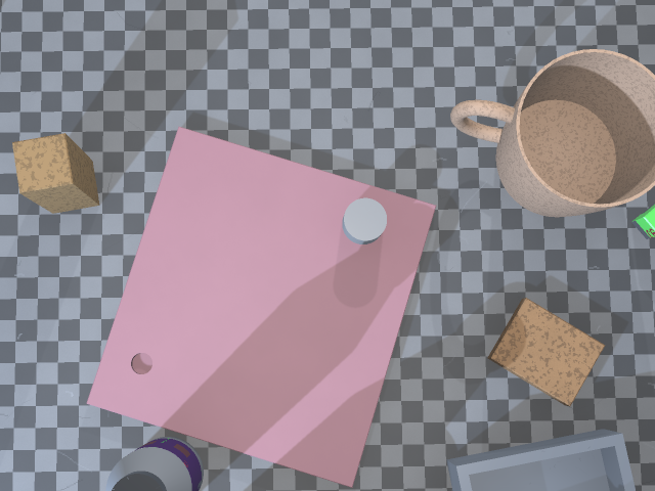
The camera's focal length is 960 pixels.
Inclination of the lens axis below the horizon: 83 degrees
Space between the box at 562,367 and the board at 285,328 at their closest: 0.06m
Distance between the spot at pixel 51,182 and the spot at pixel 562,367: 0.35m
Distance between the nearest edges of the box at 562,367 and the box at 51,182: 0.29m
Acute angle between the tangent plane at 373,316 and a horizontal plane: 0 degrees
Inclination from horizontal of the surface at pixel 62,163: 2 degrees
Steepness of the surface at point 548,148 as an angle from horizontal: 0 degrees
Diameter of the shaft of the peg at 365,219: 0.03m
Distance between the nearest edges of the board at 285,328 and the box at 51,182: 0.04m
